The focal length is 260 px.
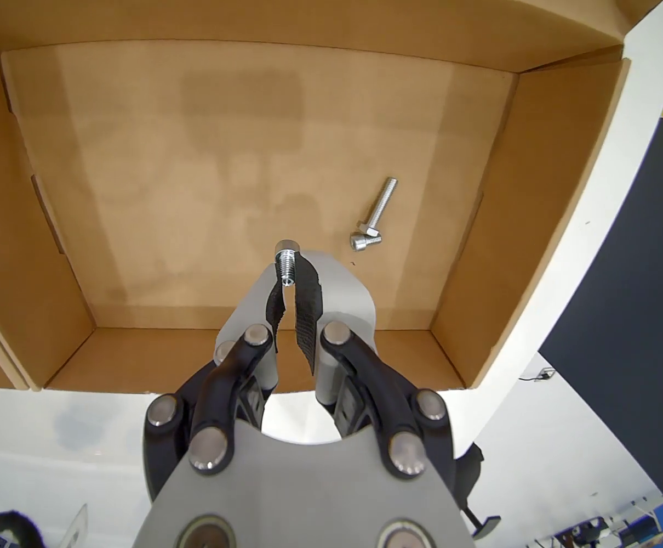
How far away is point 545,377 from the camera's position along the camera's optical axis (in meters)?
1.564

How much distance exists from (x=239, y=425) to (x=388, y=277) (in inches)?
6.81

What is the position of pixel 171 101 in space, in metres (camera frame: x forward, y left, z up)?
(0.139, 0.092, 0.099)

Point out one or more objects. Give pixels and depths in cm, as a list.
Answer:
- small silver socket-head bolt (286, 259): 12.6 cm
- longer hex-head bolt (379, 207): 18.0 cm
- short socket-head bolt (366, 242): 19.0 cm

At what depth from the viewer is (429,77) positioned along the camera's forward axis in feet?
0.492

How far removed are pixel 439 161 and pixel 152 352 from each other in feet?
0.829

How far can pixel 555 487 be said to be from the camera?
2508mm

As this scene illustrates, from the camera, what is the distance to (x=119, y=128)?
0.142 metres

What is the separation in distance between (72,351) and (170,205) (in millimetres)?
141

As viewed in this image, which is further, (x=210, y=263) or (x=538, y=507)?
(x=538, y=507)

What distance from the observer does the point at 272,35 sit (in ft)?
0.407

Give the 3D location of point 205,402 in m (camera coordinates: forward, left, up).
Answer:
(0.065, 0.033, -0.033)

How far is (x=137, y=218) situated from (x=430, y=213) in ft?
0.677

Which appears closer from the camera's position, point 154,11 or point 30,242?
point 154,11

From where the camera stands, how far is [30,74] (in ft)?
0.393

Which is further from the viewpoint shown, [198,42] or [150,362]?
[150,362]

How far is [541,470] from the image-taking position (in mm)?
2331

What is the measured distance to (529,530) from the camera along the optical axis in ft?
8.922
